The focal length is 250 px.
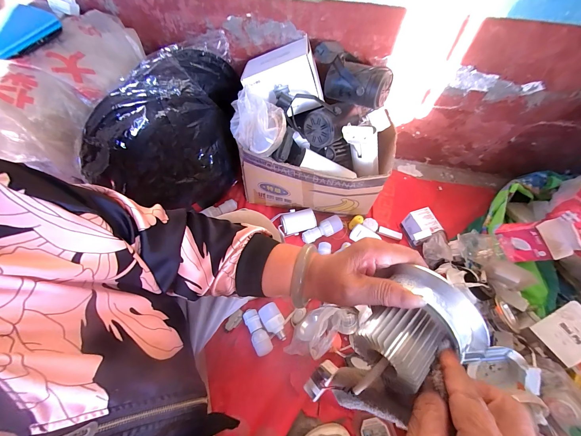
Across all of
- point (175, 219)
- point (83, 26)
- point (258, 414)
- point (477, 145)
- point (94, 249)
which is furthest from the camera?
point (477, 145)

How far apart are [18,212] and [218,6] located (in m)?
0.799

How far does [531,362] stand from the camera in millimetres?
593

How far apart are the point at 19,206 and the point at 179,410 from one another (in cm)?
20.7

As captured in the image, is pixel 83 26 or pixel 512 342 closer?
pixel 512 342

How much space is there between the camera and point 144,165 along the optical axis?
742mm

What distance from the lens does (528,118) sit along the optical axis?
2.600 feet

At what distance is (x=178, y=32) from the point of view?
2.643 feet

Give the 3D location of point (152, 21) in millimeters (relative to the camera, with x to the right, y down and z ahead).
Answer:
(-432, -612, 789)

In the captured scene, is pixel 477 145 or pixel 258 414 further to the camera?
pixel 477 145

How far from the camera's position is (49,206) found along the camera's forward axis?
0.587 ft

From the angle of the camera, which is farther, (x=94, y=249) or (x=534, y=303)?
(x=534, y=303)

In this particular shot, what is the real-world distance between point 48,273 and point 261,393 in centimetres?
67.4

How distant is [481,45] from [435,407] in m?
0.826

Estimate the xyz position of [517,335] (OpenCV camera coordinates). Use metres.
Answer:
(0.565, 0.293, 0.628)

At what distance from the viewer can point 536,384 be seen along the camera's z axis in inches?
22.23

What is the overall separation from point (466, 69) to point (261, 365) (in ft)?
3.266

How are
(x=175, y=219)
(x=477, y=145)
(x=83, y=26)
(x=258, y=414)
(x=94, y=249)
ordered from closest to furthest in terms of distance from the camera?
(x=94, y=249), (x=175, y=219), (x=258, y=414), (x=83, y=26), (x=477, y=145)

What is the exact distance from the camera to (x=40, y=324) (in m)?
0.170

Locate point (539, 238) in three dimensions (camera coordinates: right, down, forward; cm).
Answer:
(67.3, 5.4, 68.3)

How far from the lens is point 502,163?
96.5cm

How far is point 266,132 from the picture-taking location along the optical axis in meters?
0.634

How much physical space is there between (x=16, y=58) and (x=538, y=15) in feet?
4.195
